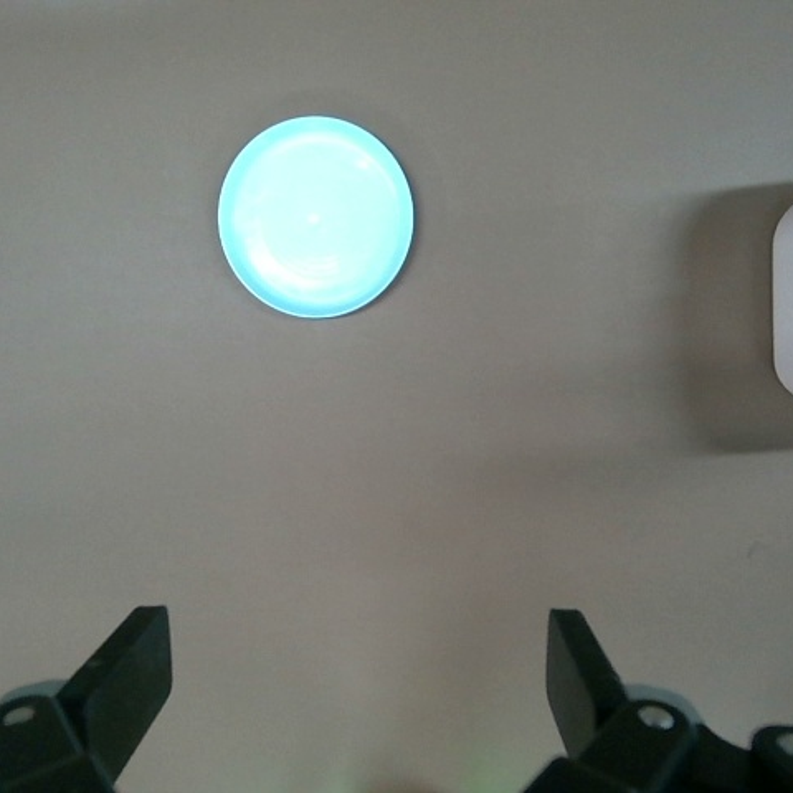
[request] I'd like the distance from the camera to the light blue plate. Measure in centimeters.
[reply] 61.7 cm
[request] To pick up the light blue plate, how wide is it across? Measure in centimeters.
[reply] 18.5 cm
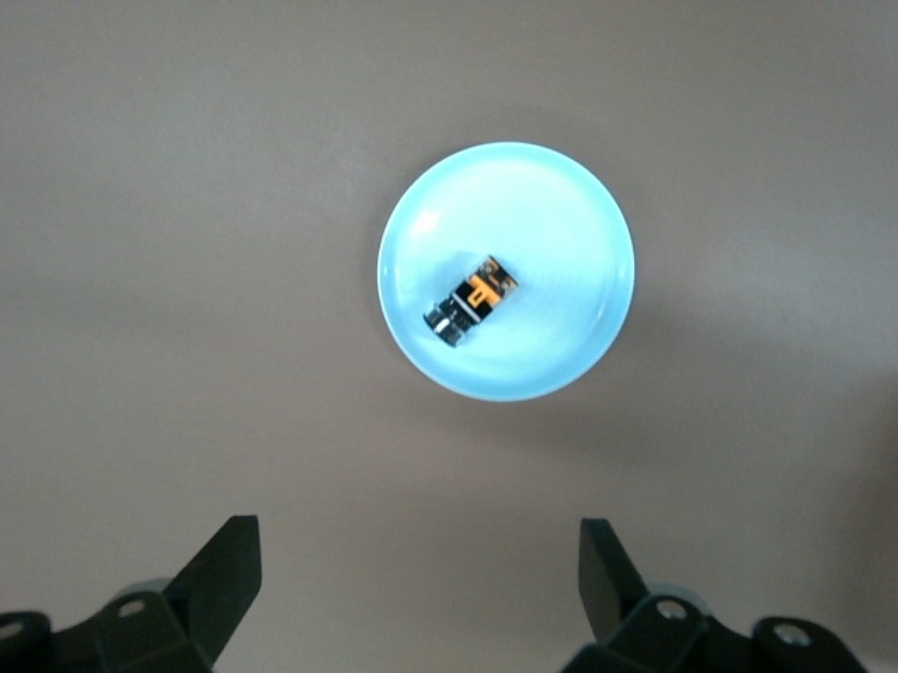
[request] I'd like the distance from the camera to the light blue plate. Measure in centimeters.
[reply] 39.8 cm
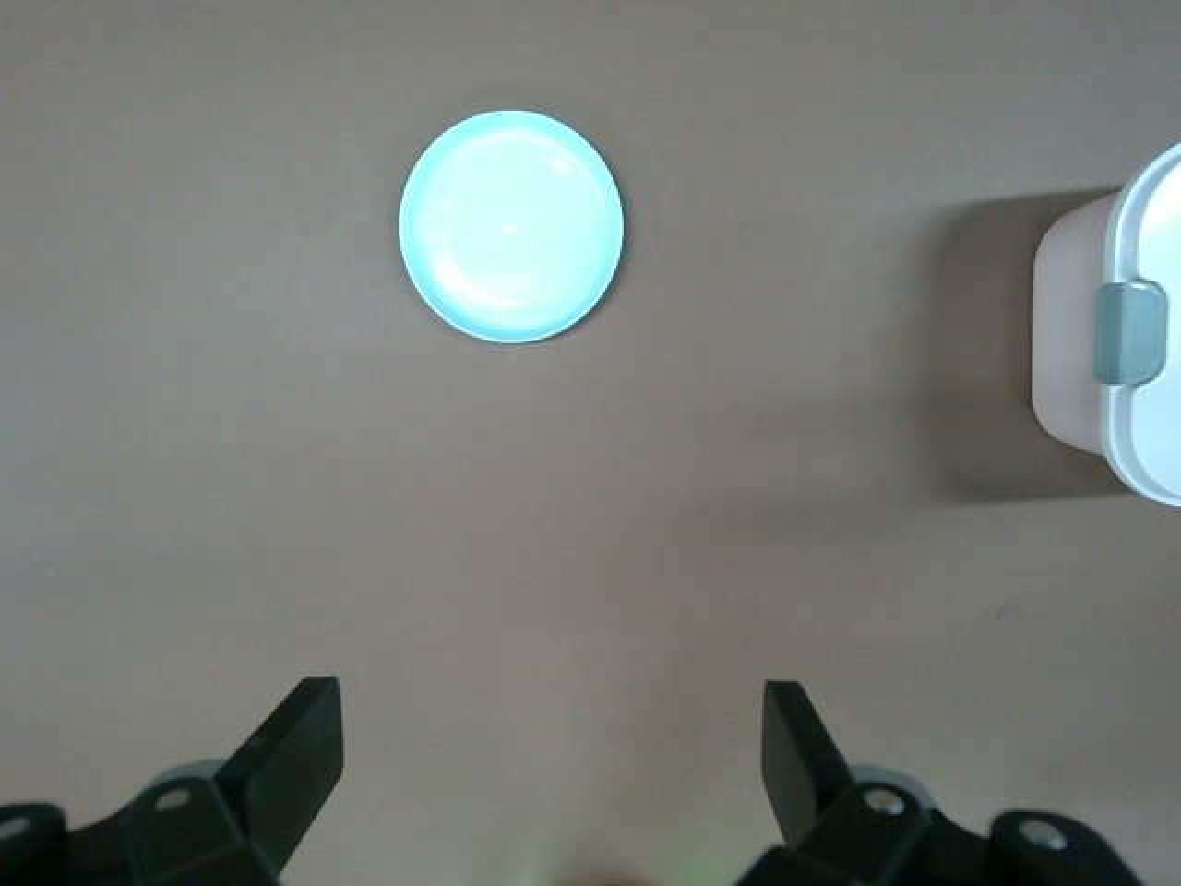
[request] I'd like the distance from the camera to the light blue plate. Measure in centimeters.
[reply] 60.1 cm
